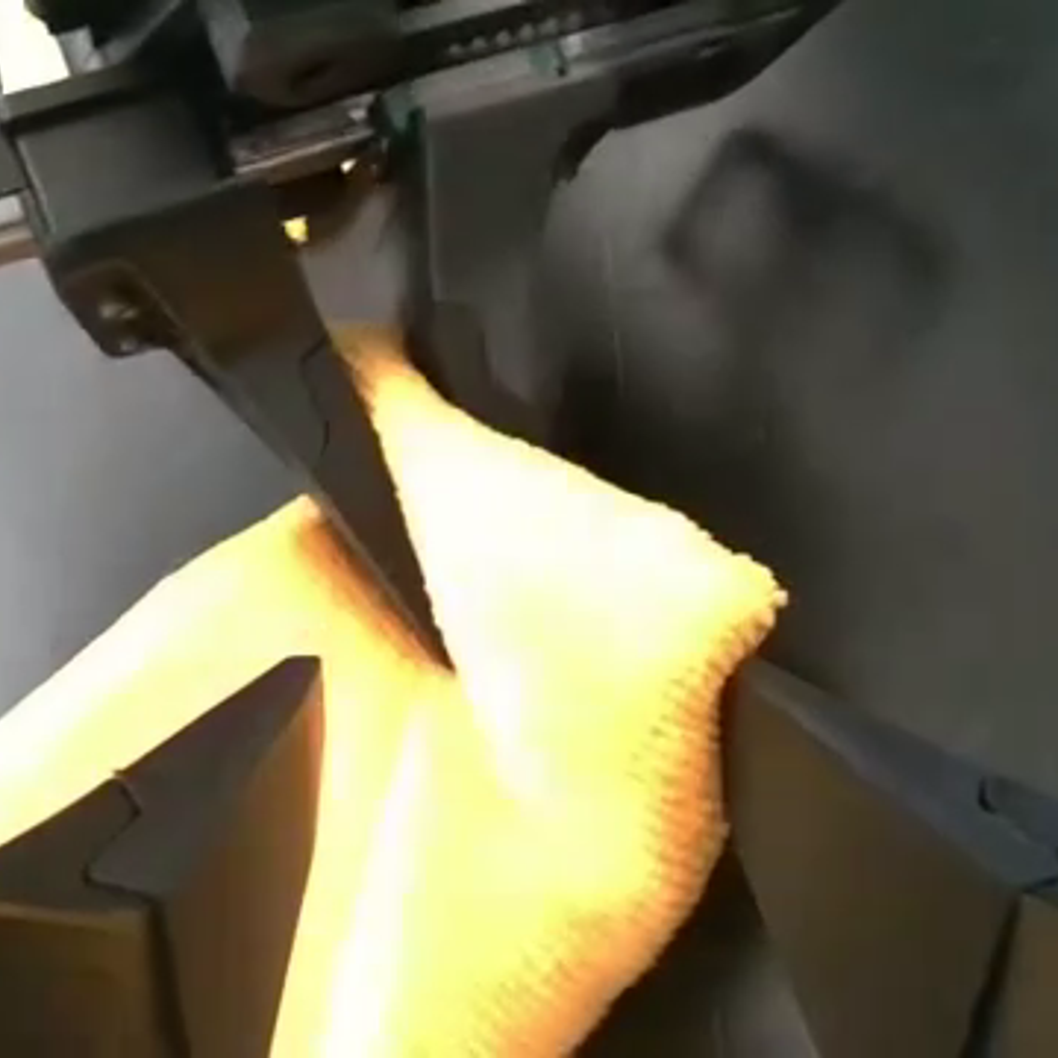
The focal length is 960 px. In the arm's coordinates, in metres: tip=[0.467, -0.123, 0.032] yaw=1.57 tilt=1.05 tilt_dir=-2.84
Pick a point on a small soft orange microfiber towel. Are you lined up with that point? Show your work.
Small soft orange microfiber towel: at (512, 677)
Where the gripper would land if lowered straight down: (551, 734)
Error right in the picture ≈ -0.005 m
Error up in the picture ≈ 0.009 m
Picture right, in the arm's axes = (cos(yaw), sin(yaw)) = (cos(1.57), sin(1.57)) = (0.001, 1.000)
Picture up, in the arm's axes = (-sin(yaw), cos(yaw)) = (-1.000, 0.001)
Move = error right · picture right + error up · picture up = -0.005 · (0.001, 1.000) + 0.009 · (-1.000, 0.001) = (-0.009, -0.005) m
New position = tip + move = (0.467, -0.123) + (-0.009, -0.005) = (0.458, -0.128) m
Distance to move = √((-0.009)² + (-0.005)²) = 0.010 m
Lined up (within 0.02 m)? 0.010 < 0.02, so yes
